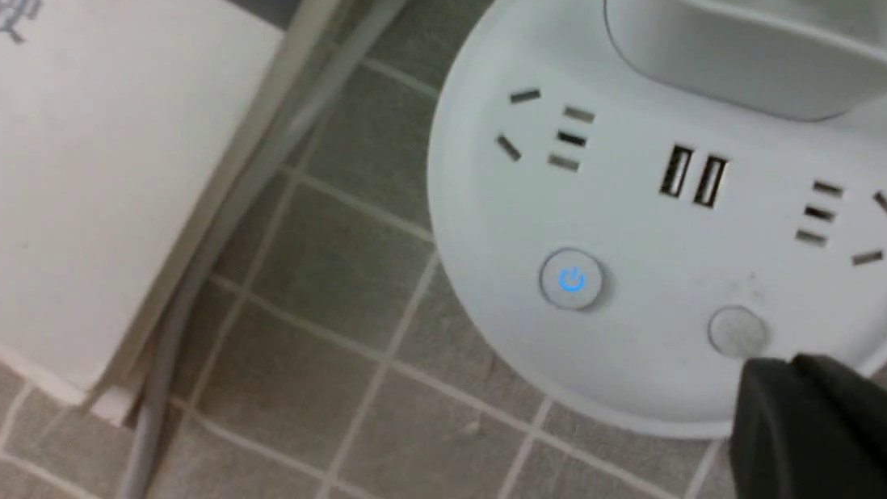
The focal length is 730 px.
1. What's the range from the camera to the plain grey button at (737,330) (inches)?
about 7.0 inches
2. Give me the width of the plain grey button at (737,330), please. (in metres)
about 0.015 metres
